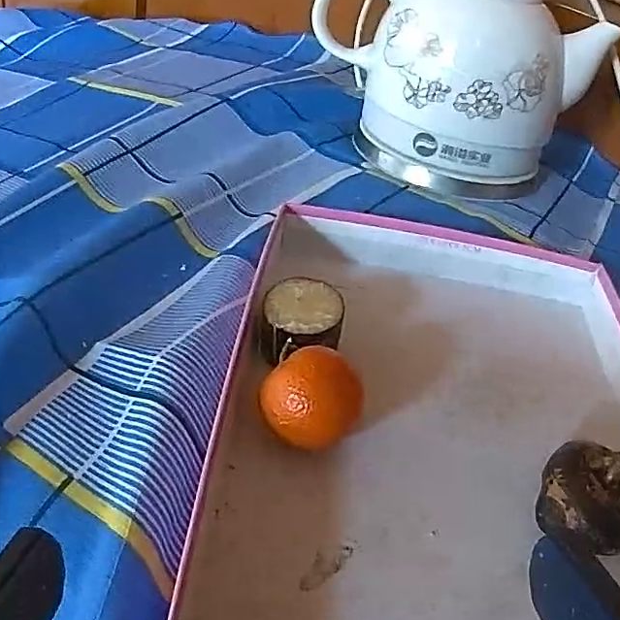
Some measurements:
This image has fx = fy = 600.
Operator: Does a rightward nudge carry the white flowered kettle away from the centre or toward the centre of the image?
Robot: away from the centre
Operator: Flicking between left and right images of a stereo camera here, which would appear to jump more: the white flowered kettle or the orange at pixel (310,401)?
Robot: the orange
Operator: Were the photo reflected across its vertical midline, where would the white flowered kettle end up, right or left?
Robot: left
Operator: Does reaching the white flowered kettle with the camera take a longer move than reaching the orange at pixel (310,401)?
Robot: yes
